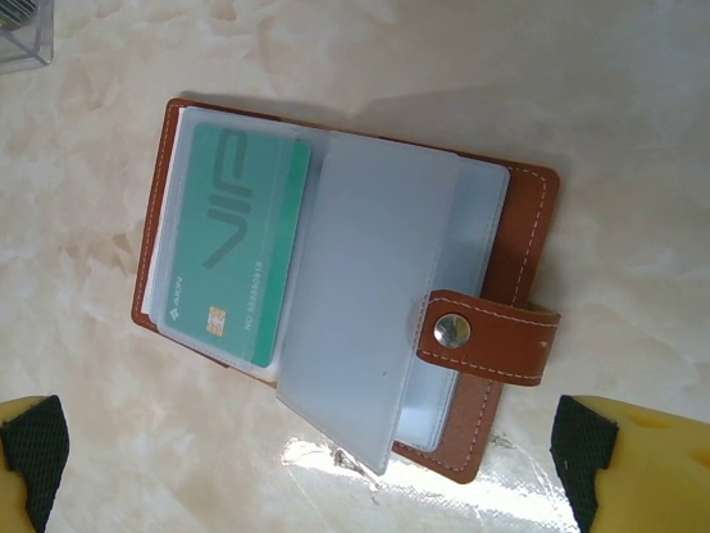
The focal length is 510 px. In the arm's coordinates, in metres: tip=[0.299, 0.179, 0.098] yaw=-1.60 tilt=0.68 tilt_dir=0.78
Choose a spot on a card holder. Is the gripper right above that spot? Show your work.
Card holder: pixel (351, 350)
Where the gripper would land: (413, 354)
Offset right in the image ≈ -0.025 m
Offset up in the image ≈ -0.004 m
Image right, in the arm's axes = (cos(yaw), sin(yaw)) = (cos(-1.60), sin(-1.60)) = (-0.029, -1.000)
Image up, in the arm's axes = (-sin(yaw), cos(yaw)) = (1.000, -0.029)
Move = offset right × image right + offset up × image up = -0.025 × (-0.029, -1.000) + (-0.004) × (1.000, -0.029) = (-0.003, 0.025) m
New position = tip + move = (0.299, 0.179) + (-0.003, 0.025) = (0.296, 0.204) m
Length of the move = √((-0.003)² + 0.025²) = 0.025 m
Lined up (within 0.02 m)? 0.025 ≥ 0.02, so no
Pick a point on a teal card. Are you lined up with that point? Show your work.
Teal card: pixel (244, 186)
Where the gripper would land: (413, 354)
Offset right in the image ≈ -0.070 m
Offset up in the image ≈ 0.053 m
Image right, in the arm's axes = (cos(yaw), sin(yaw)) = (cos(-1.60), sin(-1.60)) = (-0.029, -1.000)
Image up, in the arm's axes = (-sin(yaw), cos(yaw)) = (1.000, -0.029)
Move = offset right × image right + offset up × image up = -0.070 × (-0.029, -1.000) + 0.053 × (1.000, -0.029) = (0.055, 0.068) m
New position = tip + move = (0.299, 0.179) + (0.055, 0.068) = (0.354, 0.247) m
Length of the move = √(0.055² + 0.068²) = 0.087 m
Lined up (within 0.02 m)? 0.087 ≥ 0.02, so no
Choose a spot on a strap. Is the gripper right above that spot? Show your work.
Strap: pixel (479, 337)
Where the gripper would land: (413, 354)
Offset right in the image ≈ 0.018 m
Offset up in the image ≈ 0.007 m
Image right, in the arm's axes = (cos(yaw), sin(yaw)) = (cos(-1.60), sin(-1.60)) = (-0.029, -1.000)
Image up, in the arm's axes = (-sin(yaw), cos(yaw)) = (1.000, -0.029)
Move = offset right × image right + offset up × image up = 0.018 × (-0.029, -1.000) + 0.007 × (1.000, -0.029) = (0.006, -0.018) m
New position = tip + move = (0.299, 0.179) + (0.006, -0.018) = (0.305, 0.161) m
Length of the move = √(0.006² + (-0.018)²) = 0.019 m
Lined up (within 0.02 m)? 0.019 < 0.02, so yes
